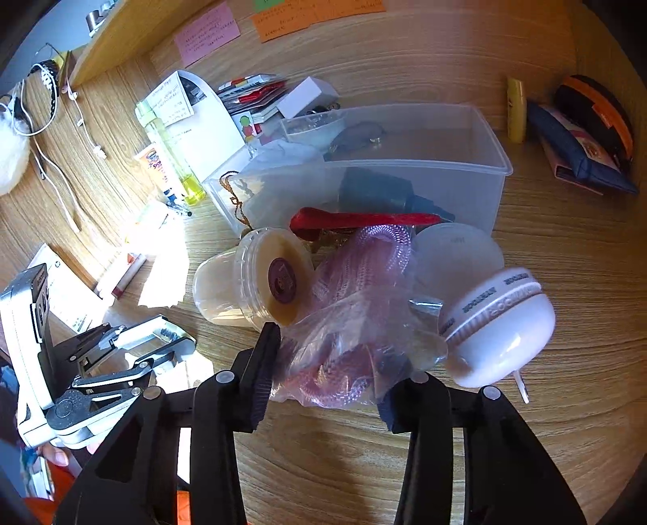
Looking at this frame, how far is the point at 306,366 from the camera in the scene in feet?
0.276

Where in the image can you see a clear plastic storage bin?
[404, 170]

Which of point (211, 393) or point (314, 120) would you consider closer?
point (211, 393)

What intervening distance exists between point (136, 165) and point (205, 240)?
12.09 inches

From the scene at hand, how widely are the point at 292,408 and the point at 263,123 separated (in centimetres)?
36.2

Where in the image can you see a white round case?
(497,323)

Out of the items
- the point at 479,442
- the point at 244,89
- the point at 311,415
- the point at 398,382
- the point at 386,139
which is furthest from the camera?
the point at 244,89

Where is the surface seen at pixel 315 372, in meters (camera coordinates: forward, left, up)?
(0.083, 0.002, -0.038)

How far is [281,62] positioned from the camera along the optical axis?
1.019 ft

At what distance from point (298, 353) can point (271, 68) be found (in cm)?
44.8

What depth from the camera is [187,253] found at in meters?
0.272

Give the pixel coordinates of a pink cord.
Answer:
[348, 323]

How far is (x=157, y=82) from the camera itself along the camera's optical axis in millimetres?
343

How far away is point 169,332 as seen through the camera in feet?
0.595

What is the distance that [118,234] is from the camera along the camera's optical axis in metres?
0.367

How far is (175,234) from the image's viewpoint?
0.325 m

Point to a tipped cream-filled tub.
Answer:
(251, 279)

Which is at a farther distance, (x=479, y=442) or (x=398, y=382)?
(x=398, y=382)

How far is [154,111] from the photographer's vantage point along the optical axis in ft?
0.954

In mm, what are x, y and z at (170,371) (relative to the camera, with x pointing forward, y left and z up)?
(163, 124, -87)

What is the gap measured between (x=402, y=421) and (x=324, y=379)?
3.1cm
